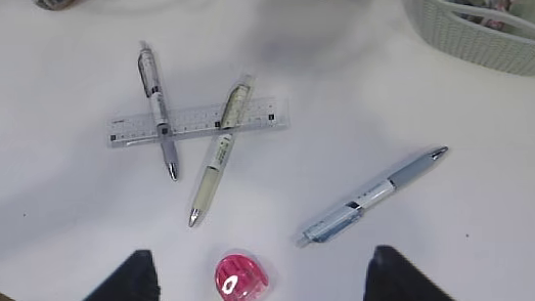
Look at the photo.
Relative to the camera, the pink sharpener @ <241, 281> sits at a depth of 405 millimetres.
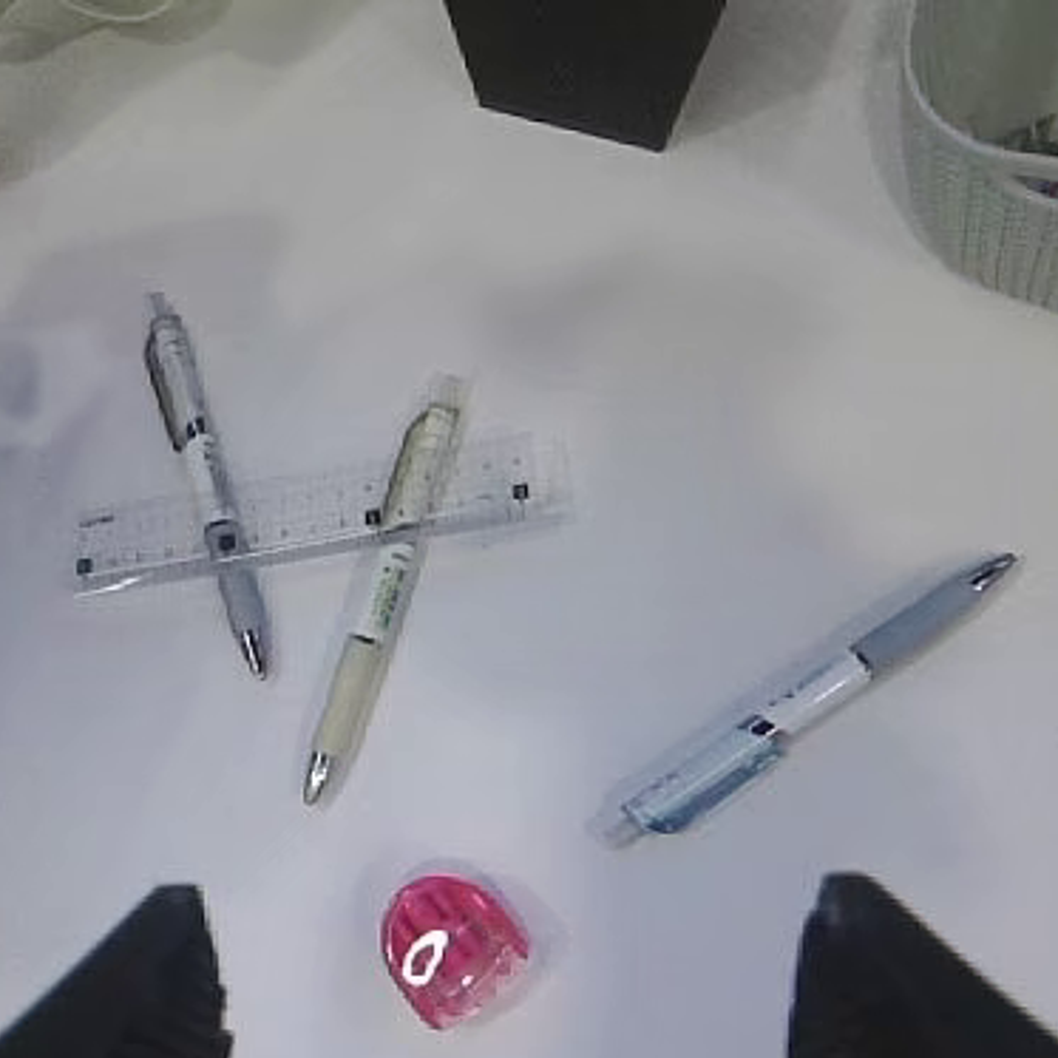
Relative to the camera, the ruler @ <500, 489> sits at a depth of 454 millimetres.
